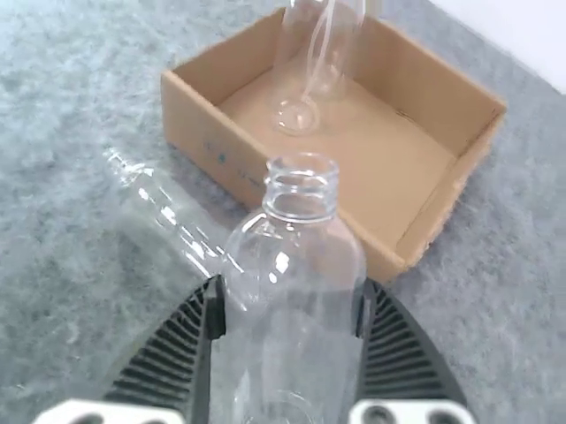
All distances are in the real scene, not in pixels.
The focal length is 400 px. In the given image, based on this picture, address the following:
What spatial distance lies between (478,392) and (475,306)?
0.049 m

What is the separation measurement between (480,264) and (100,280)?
22.5 cm

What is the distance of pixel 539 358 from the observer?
0.233 meters

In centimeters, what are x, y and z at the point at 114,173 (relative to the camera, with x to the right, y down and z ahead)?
(-10.2, -2.3, 23.0)

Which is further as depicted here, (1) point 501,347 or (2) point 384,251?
(1) point 501,347

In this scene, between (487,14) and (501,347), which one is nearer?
(501,347)

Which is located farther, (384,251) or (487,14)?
(487,14)

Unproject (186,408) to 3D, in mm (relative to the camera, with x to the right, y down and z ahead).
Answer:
(-21, 39, 79)

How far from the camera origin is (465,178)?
0.219 m

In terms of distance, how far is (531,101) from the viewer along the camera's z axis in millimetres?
365

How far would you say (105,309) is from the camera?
192 millimetres

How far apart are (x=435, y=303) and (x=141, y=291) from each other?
165mm

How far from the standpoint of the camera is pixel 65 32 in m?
0.277

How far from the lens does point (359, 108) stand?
0.993ft

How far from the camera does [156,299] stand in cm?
20.0

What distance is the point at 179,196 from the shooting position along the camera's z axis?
232mm

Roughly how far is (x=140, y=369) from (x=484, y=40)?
43.8cm

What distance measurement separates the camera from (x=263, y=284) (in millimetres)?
124

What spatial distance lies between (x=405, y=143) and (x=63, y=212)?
0.227 meters

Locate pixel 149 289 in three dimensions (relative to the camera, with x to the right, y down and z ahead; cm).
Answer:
(-7.2, 3.9, 20.2)

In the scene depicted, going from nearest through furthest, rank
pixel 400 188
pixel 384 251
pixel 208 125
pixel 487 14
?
pixel 384 251, pixel 208 125, pixel 400 188, pixel 487 14

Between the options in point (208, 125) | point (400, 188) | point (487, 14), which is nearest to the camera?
point (208, 125)

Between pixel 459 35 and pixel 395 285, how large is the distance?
0.287 metres
